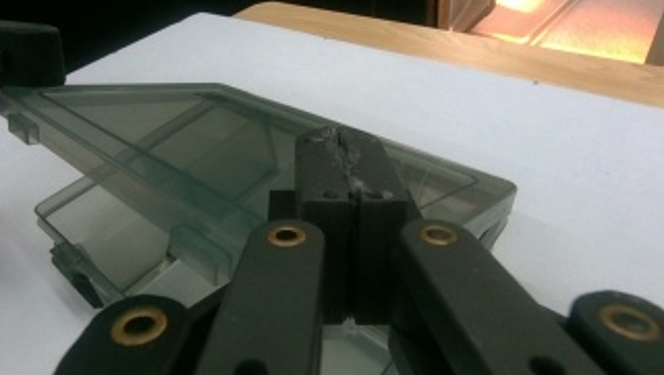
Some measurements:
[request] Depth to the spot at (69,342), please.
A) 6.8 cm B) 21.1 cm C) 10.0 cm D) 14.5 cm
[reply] B
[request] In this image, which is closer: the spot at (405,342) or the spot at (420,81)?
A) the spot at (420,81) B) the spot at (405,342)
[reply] B
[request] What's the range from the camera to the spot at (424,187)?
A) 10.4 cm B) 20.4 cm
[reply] B
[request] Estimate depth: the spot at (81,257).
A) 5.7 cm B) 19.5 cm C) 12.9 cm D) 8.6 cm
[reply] B
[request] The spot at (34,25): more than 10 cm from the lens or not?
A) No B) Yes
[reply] B
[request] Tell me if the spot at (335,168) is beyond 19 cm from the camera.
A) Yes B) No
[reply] B
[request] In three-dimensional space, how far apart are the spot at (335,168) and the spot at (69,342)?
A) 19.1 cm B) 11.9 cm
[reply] A
